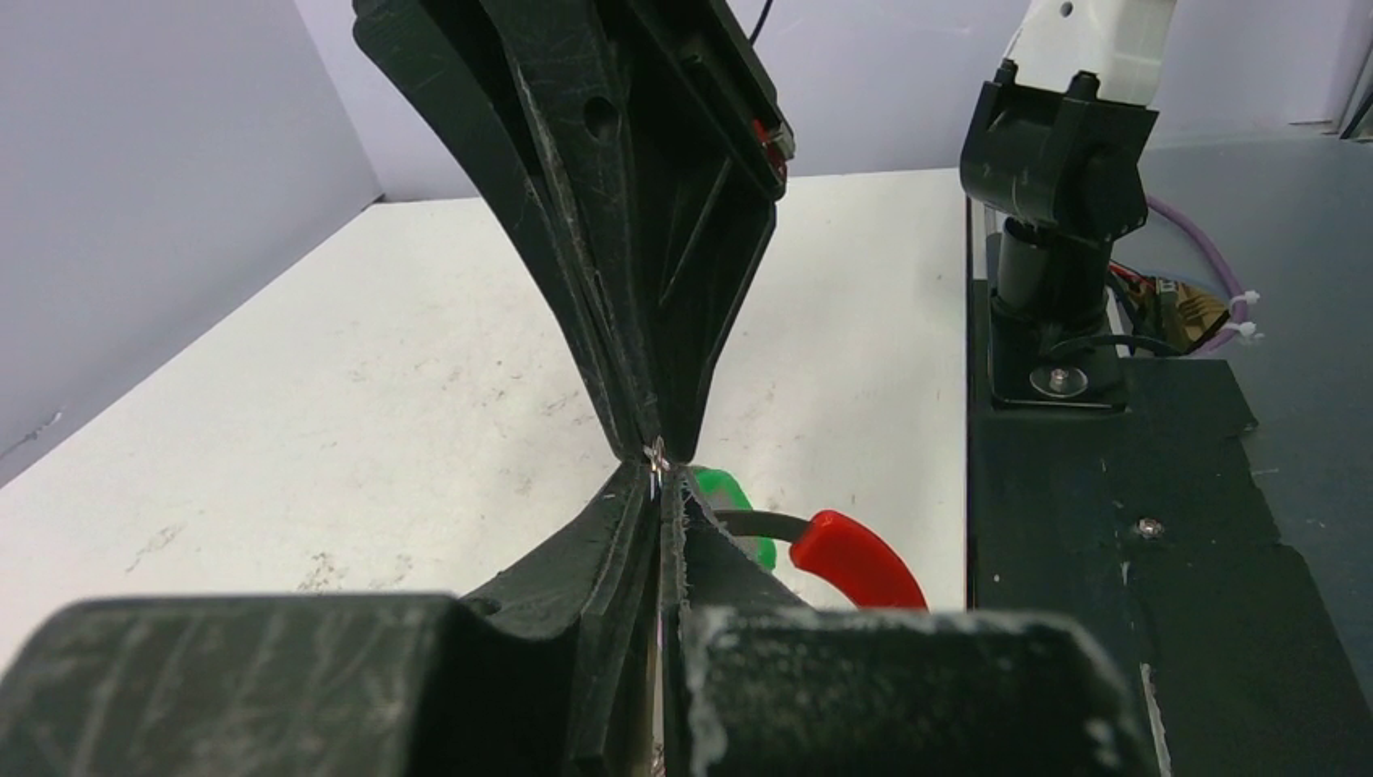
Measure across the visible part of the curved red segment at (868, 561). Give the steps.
True size ≈ 1.6 cm
Endpoints: (847, 595), (882, 540)
Size in the image = √((882 - 847)² + (595 - 540)²) = 65 px
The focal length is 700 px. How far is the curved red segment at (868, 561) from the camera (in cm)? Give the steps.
Distance from the camera = focal length · true size / size in the image = 700 · 1.6 / 65 = 17.2 cm
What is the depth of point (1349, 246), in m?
0.462
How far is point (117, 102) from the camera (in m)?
0.632
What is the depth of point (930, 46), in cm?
65.1
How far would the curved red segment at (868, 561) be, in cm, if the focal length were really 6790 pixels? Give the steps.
Distance from the camera = focal length · true size / size in the image = 6790 · 1.6 / 65 = 167.1 cm
